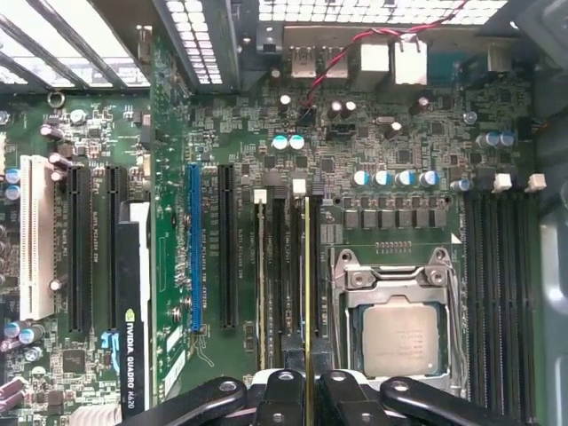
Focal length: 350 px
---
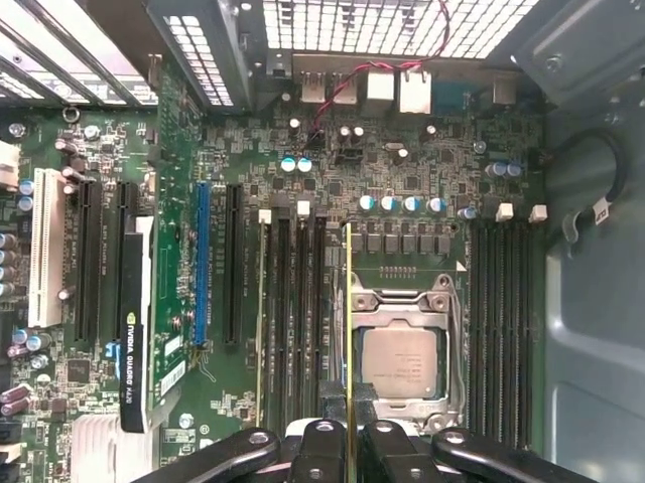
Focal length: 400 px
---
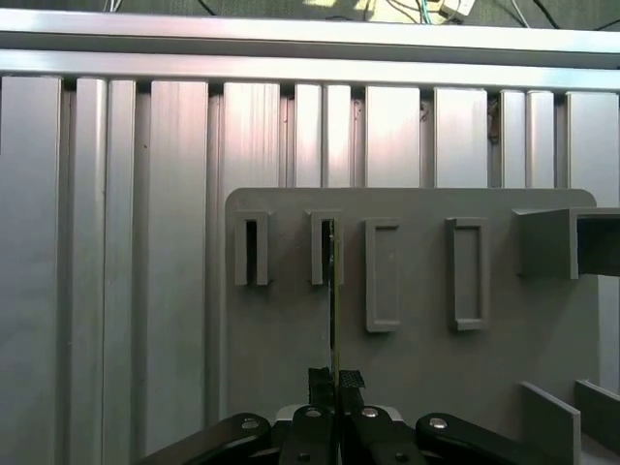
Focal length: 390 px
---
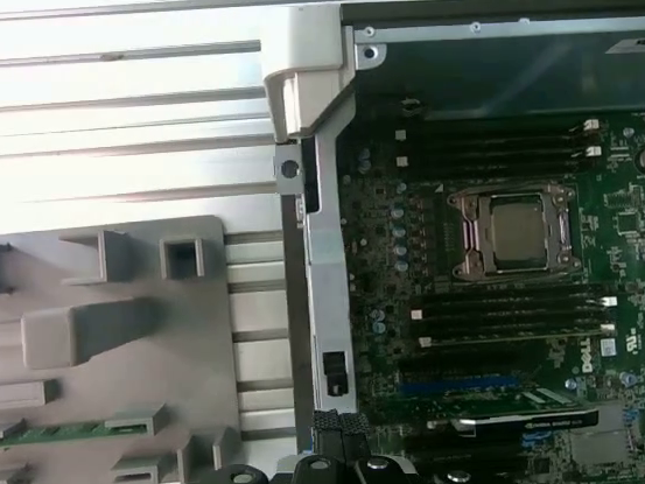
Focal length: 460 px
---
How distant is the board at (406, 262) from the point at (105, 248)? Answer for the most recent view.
My estimate is 22.1cm.

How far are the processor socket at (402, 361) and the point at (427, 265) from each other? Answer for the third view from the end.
Close to 5.7cm.

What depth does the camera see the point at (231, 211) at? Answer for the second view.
22.3cm, roughly.

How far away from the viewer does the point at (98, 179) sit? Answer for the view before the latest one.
Somewhere near 20.8cm.

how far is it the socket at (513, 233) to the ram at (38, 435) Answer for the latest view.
Straight line: 39.1cm.

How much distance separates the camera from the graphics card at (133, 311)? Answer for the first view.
Around 12.9cm.

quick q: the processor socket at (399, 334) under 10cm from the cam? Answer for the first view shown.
No

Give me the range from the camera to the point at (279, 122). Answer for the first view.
Roughly 20.4cm from the viewpoint.

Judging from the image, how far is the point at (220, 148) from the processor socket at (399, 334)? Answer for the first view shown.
Straight line: 14.6cm.

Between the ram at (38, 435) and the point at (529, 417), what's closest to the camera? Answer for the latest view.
That's the point at (529, 417).

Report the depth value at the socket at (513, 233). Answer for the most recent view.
Roughly 35.8cm.

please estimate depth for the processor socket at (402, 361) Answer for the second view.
Roughly 22.8cm from the viewpoint.

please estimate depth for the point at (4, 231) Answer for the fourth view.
Roughly 36.4cm.

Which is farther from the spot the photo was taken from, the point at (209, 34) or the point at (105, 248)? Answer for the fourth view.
I'd go with the point at (209, 34).

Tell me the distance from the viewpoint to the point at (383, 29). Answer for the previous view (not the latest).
21.6cm, roughly.

